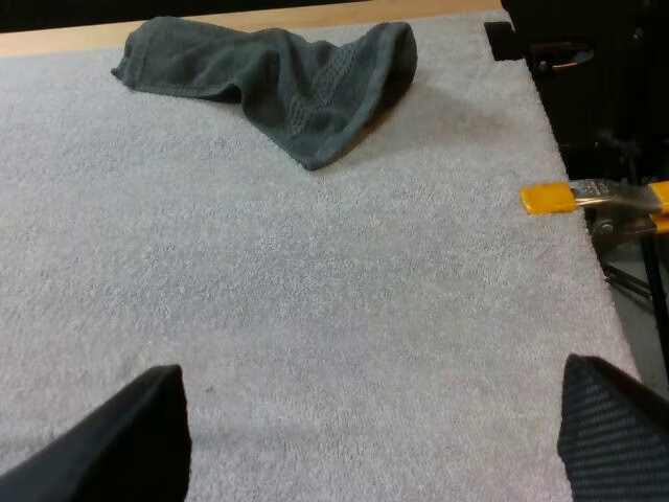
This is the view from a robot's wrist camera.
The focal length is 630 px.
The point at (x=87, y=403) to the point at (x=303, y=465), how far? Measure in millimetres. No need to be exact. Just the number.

123

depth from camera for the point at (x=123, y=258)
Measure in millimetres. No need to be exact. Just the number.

417

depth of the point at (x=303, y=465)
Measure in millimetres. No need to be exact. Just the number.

308

